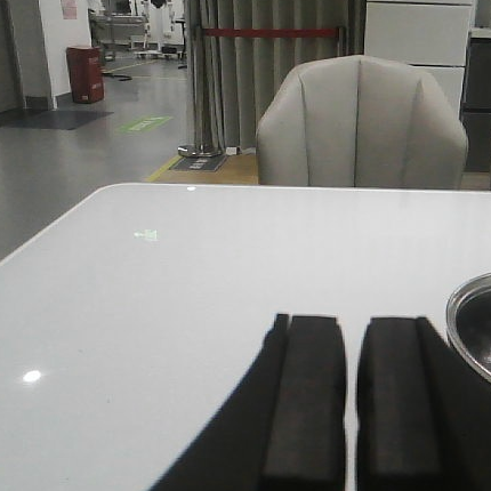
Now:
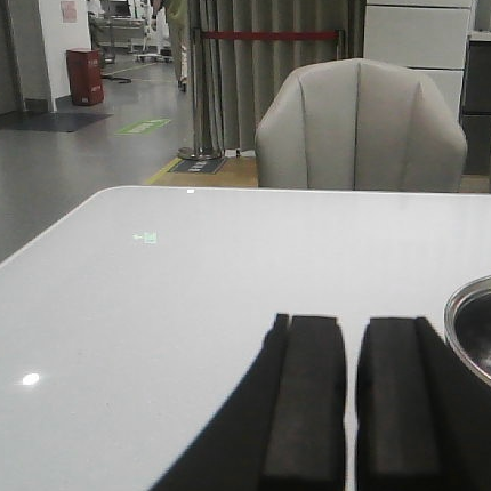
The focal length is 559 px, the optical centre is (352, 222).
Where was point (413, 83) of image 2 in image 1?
[414, 80]
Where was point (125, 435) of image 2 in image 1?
[125, 433]
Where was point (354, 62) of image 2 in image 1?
[355, 59]
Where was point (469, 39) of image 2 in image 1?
[470, 36]
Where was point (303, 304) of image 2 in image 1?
[303, 303]
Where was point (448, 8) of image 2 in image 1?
[448, 5]
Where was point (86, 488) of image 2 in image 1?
[86, 485]
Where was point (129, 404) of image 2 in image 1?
[130, 402]
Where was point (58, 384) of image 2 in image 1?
[59, 381]
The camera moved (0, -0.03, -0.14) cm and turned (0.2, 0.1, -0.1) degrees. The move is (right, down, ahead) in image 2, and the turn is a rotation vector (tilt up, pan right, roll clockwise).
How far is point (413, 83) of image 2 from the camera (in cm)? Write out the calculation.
Same point in image 1: (414, 80)
Lens distortion: small
Without the rotation = (414, 80) rotated by (-0.2, -0.1, 0.1) degrees = (413, 82)
Disparity in y = 82 - 83 = -1 px, too small to triangulate
Depth by eye ≈ 127.2 cm
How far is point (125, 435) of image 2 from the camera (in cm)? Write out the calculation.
Same point in image 1: (125, 433)
Lens distortion: small
Without the rotation = (125, 433) rotated by (-0.2, -0.1, 0.1) degrees = (123, 435)
Disparity in x = 123 - 125 = -2 px, too small to triangulate
Depth by eye ≈ 36.6 cm
